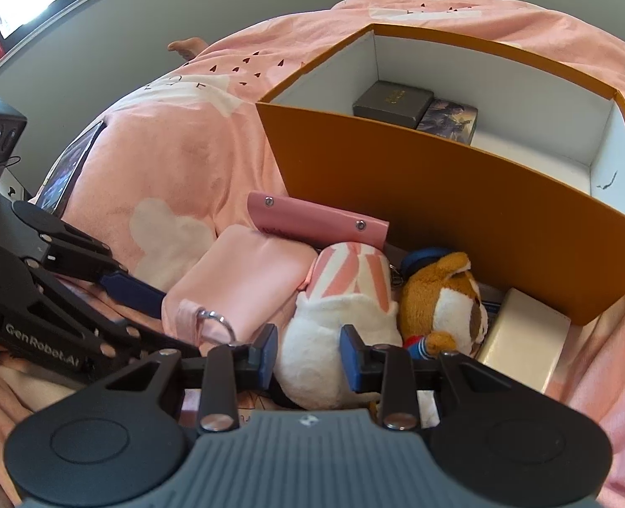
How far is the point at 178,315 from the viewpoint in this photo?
191mm

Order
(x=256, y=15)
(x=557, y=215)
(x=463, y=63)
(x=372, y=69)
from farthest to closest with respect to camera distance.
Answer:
(x=256, y=15)
(x=372, y=69)
(x=463, y=63)
(x=557, y=215)

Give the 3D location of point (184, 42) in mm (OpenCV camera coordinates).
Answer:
(-281, -468, 533)

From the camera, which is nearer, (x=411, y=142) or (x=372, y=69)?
(x=411, y=142)

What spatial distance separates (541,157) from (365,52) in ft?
0.77

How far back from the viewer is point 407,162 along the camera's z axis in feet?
0.57

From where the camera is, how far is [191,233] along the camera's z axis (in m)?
0.26

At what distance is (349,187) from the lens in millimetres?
227

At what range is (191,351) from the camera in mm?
154

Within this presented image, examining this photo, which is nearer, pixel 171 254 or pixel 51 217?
pixel 51 217

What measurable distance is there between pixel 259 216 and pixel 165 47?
1.29 m

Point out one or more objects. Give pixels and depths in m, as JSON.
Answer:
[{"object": "picture card box", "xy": [451, 119], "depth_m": 0.299}, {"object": "brown plush", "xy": [444, 306], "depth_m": 0.162}, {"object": "cream block", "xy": [524, 340], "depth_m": 0.176}, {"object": "pink flat case", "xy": [315, 223], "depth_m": 0.215}, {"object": "dark case", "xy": [392, 102], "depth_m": 0.317}, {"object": "orange box", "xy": [461, 210], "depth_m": 0.177}]

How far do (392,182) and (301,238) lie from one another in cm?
7.7

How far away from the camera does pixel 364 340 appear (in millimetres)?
167

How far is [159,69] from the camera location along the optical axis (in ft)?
3.45

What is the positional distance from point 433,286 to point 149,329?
156 millimetres

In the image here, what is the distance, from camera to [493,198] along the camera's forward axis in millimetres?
153

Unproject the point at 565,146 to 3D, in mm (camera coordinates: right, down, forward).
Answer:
(290, -125, 255)
